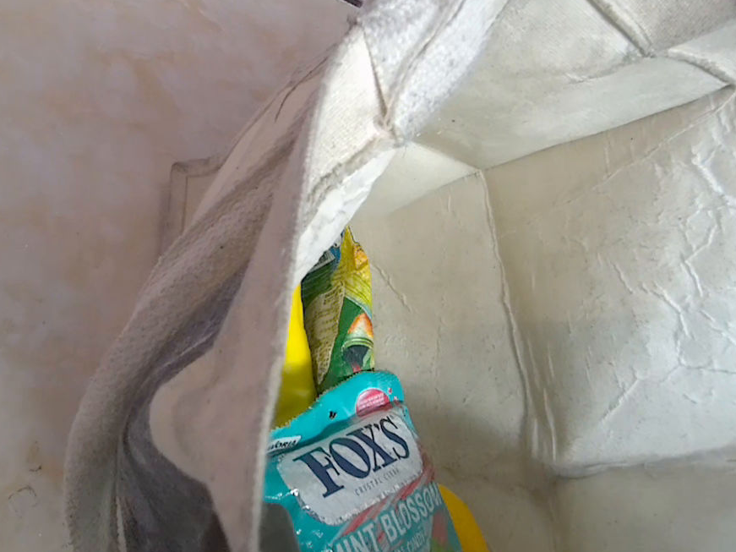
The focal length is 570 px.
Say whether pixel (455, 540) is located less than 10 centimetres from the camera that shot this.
no
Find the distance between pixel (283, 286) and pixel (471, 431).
Estimated: 30.5 centimetres.
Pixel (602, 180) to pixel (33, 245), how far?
About 32.6 centimetres, straight-line.
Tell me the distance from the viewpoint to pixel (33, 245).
Looks like 31.4 centimetres.
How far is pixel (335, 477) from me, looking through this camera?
Pixel (335, 477) sits about 24.8 centimetres away.
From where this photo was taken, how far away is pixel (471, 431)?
It's roughly 37.6 centimetres from the lens.
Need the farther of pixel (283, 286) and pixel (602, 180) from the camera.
pixel (602, 180)
